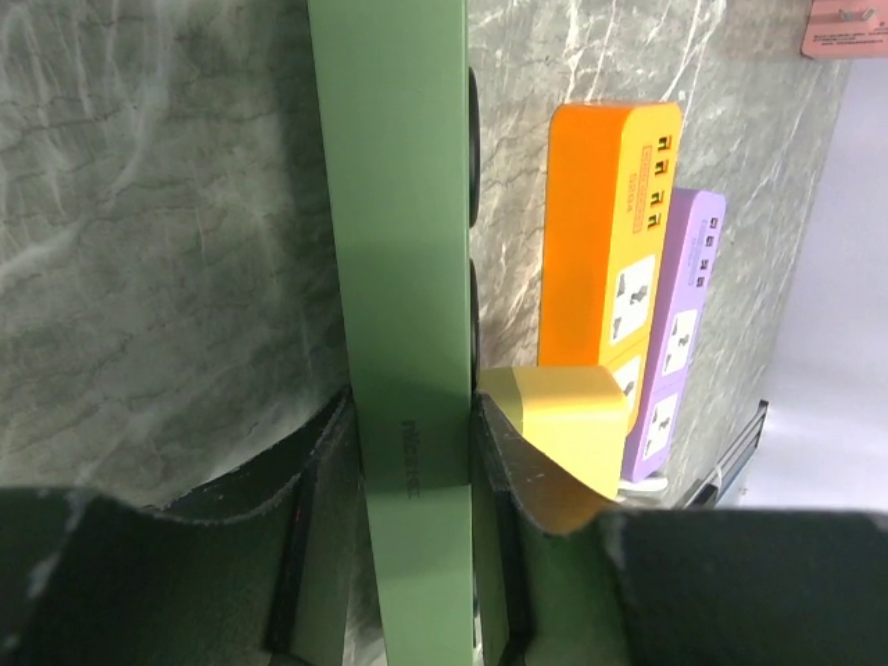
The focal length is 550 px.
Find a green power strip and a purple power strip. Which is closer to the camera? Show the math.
Green power strip: pixel (390, 56), depth ~ 9.7 cm
Purple power strip: pixel (695, 208), depth ~ 25.7 cm
Comparison: 9.7 < 25.7
Closer: green power strip
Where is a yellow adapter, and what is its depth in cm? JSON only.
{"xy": [612, 153], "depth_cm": 19.4}
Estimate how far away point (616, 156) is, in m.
0.193
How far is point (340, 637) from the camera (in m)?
0.104
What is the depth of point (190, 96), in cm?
11.5
